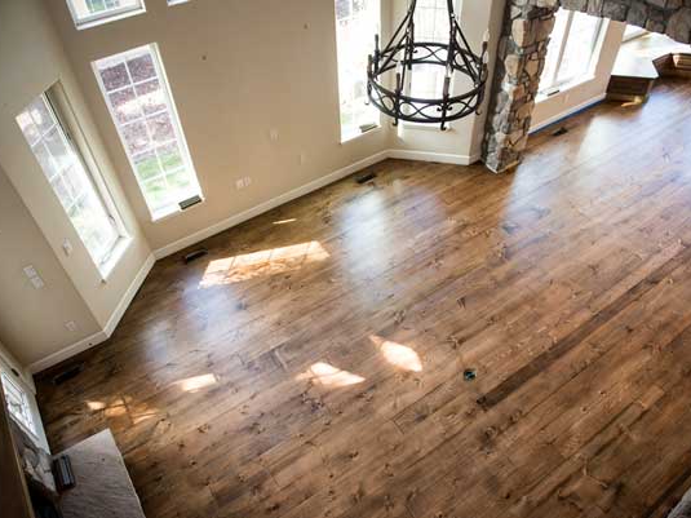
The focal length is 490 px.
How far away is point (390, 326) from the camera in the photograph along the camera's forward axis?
5049 mm

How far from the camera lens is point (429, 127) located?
680cm

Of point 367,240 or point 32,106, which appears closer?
point 32,106

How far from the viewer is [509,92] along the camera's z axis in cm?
609

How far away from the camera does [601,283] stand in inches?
210

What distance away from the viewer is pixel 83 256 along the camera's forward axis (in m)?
4.68

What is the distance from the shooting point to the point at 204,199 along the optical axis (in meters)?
5.84

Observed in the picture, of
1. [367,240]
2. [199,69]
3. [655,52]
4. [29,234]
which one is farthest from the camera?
[655,52]

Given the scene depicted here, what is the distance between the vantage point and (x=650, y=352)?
4691 millimetres

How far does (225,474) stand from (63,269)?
2.33 metres

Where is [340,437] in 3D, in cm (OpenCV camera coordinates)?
(-4, 155, 424)

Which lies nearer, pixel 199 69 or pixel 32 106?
pixel 32 106

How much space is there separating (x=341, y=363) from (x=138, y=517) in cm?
208

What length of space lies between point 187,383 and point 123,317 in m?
1.23

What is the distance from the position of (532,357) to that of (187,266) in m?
3.95

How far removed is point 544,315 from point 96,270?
4577 millimetres

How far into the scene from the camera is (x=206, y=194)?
5823 millimetres

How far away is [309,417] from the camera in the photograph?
4380mm

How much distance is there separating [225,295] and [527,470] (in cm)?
346

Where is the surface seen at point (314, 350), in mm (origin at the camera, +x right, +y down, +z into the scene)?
(-309, 917, 4884)

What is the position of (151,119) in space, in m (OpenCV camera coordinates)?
(-2.03, -1.46, 5.14)

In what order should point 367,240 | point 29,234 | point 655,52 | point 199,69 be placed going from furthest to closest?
1. point 655,52
2. point 367,240
3. point 199,69
4. point 29,234

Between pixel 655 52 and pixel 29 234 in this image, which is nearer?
pixel 29 234
